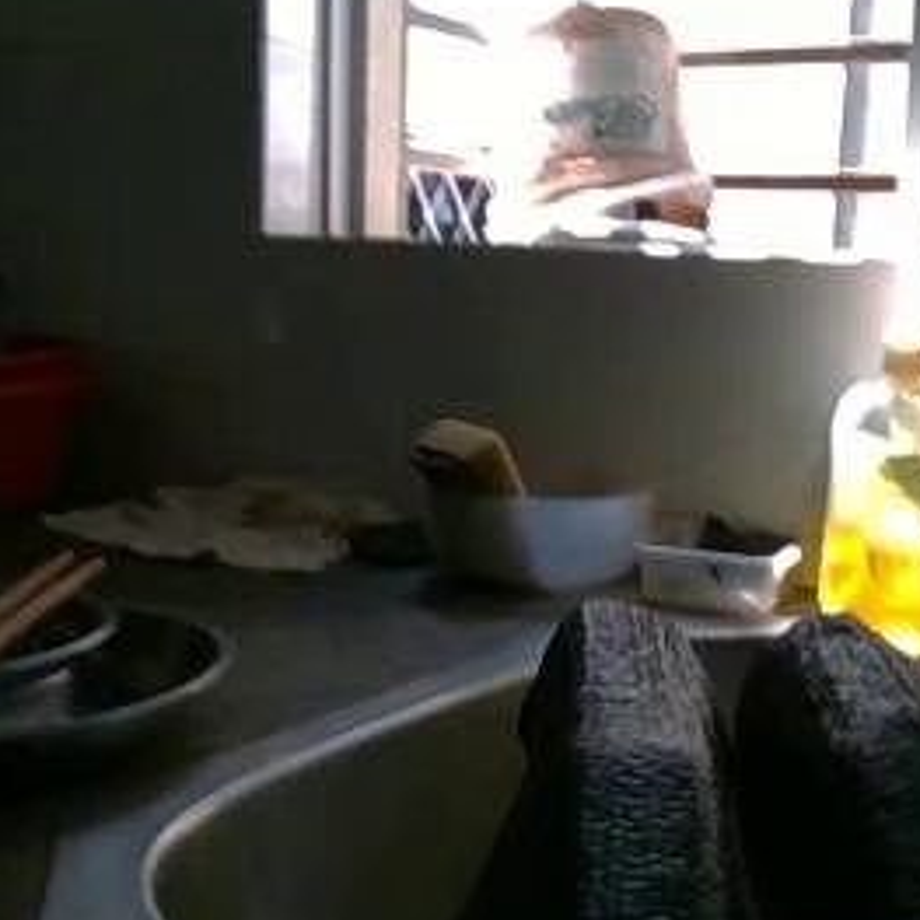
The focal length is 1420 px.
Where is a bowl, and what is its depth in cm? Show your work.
Location: (501, 540)
Endpoints: (436, 534), (635, 544)
Apparent size = √((635 - 436)² + (544 - 534)²) = 199 px
True size ≈ 10.7 cm
Distance = focal length × true size / apparent size = 1420 × 10.7 / 199 = 76.4 cm
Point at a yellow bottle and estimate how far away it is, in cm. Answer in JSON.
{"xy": [904, 428], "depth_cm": 69.6}
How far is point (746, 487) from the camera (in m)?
0.795
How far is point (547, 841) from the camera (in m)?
0.070
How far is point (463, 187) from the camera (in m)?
1.084
